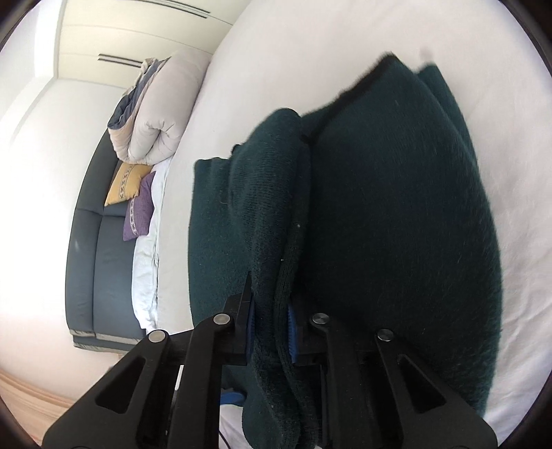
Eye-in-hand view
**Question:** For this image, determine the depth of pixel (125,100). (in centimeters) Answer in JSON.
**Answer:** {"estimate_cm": 98.4}

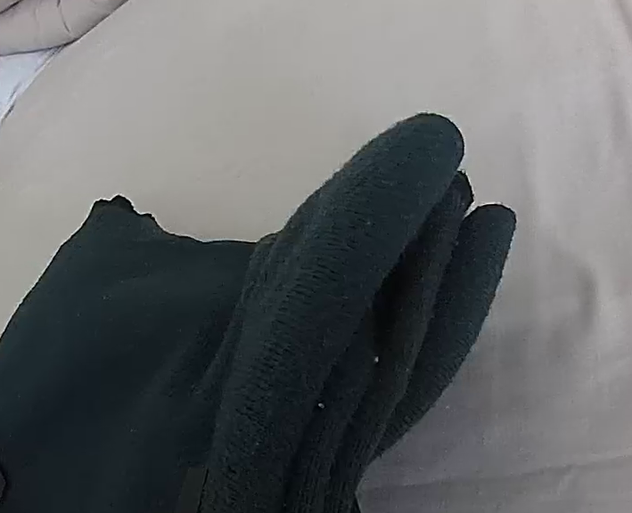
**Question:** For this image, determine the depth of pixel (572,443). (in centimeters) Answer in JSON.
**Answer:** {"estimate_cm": 17.5}

